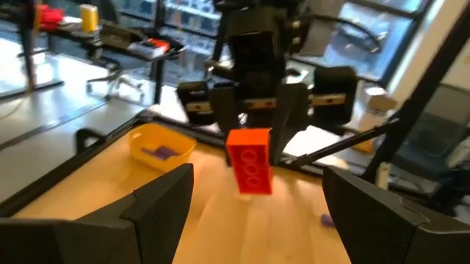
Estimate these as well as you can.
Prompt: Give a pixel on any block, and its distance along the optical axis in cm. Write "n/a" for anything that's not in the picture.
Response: (250, 160), 20.5cm

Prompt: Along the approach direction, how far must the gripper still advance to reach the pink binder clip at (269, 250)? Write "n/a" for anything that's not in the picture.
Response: n/a

